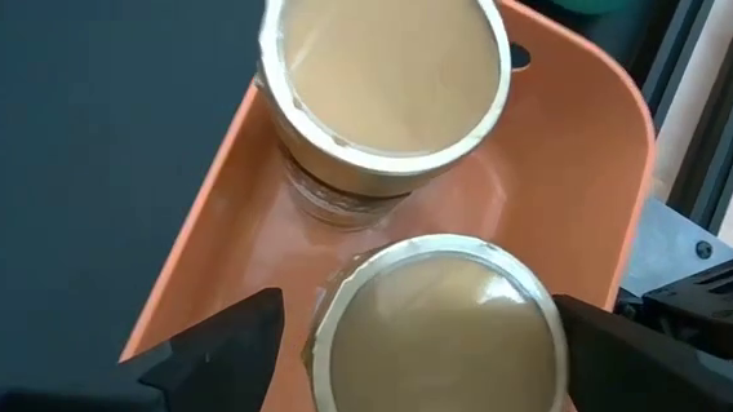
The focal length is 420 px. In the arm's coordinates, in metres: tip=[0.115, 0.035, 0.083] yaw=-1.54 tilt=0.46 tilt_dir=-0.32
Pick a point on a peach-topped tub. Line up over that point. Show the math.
Peach-topped tub: pixel (436, 349)
Spot straight below the gripper: (421, 305)
Error right in the image: about -0.002 m
Error up in the image: about -0.008 m
Image right, in the arm's axes = (cos(yaw), sin(yaw)) = (cos(-1.54), sin(-1.54)) = (0.031, -1.000)
Image up, in the arm's axes = (-sin(yaw), cos(yaw)) = (1.000, 0.031)
Move = error right * image right + error up * image up = -0.002 * (0.031, -1.000) + (-0.008) * (1.000, 0.031) = (-0.008, 0.002) m
New position = tip + move = (0.115, 0.035) + (-0.008, 0.002) = (0.107, 0.037) m
Distance to move = sqrt((-0.008)^2 + 0.002^2) = 0.008 m
Already lined up (within 0.02 m)? 0.008 < 0.02, so yes
